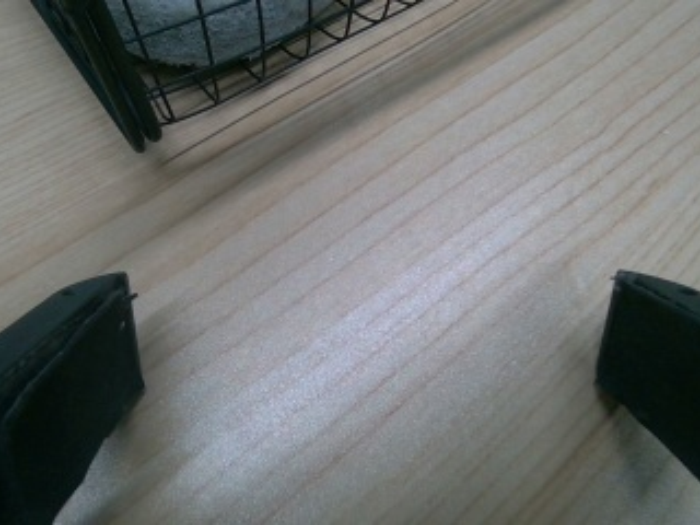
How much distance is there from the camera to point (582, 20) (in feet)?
0.50

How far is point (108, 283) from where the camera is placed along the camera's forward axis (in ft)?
0.24

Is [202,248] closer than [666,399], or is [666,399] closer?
[666,399]

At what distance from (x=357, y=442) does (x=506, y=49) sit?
0.12 m

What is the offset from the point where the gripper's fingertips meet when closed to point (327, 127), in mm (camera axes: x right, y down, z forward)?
(-8, -44, 14)

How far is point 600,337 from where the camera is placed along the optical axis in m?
0.10

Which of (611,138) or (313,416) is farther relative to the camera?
(611,138)

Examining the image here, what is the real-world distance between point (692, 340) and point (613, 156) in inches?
2.75

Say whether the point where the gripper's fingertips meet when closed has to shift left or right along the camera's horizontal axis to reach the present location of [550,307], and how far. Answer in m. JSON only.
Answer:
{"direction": "right", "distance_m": 0.042}

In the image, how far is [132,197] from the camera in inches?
4.51

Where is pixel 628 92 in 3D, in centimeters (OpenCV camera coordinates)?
(7.8, -4.8, 13.9)

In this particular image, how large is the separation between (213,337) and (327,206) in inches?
1.63

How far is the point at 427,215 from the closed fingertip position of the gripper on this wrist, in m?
0.03

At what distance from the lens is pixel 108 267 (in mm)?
105

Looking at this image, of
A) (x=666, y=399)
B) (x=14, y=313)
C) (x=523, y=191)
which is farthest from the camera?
(x=523, y=191)

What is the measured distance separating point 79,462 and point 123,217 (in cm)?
6.3

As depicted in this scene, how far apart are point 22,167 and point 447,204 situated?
0.357 feet

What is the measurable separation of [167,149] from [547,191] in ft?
0.32

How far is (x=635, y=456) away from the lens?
94mm

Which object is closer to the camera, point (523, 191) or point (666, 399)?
point (666, 399)

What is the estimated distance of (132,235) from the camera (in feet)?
0.36

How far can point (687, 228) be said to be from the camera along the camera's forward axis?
4.68 inches

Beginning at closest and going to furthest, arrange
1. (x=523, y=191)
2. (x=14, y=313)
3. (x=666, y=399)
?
(x=666, y=399)
(x=14, y=313)
(x=523, y=191)

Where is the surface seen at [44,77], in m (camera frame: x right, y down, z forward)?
(-0.089, -0.054, 0.131)

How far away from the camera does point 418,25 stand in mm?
147

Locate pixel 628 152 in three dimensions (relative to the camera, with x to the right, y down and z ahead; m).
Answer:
(0.073, -0.029, 0.129)

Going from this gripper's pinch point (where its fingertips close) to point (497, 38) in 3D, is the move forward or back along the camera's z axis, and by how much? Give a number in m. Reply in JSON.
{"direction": "forward", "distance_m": 0.033}
